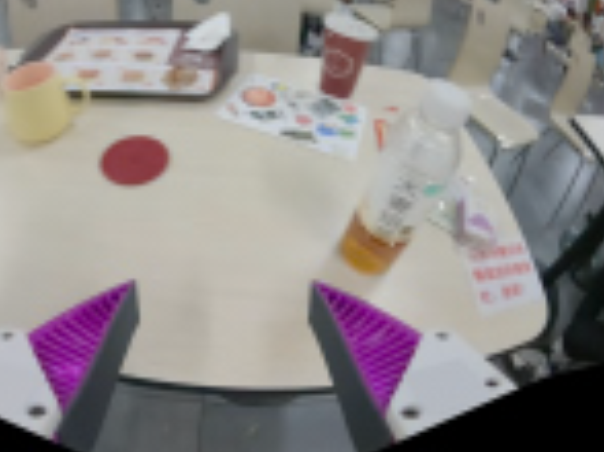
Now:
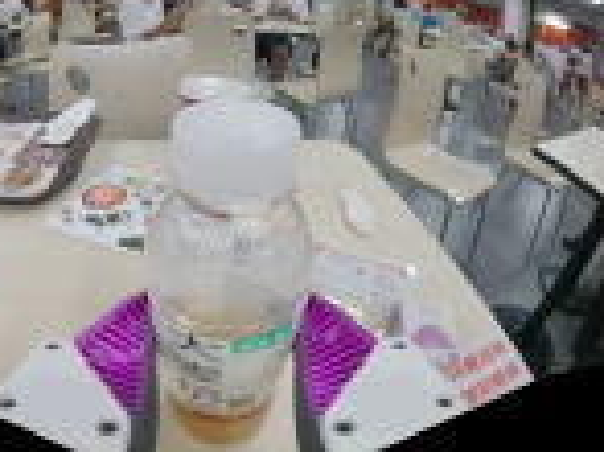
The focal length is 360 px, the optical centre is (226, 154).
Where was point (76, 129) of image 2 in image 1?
[221, 39]
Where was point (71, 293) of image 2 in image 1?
[256, 167]
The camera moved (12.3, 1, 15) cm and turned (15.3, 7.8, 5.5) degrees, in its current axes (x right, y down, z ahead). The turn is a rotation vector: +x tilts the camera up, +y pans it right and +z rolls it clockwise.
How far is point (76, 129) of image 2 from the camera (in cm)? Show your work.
In image 1: (221, 39)
Lens distortion: too large to triangulate
Depth ≈ 53.8 cm
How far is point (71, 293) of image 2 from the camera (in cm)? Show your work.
In image 1: (256, 167)
Lens distortion: too large to triangulate
Depth ≈ 28.5 cm
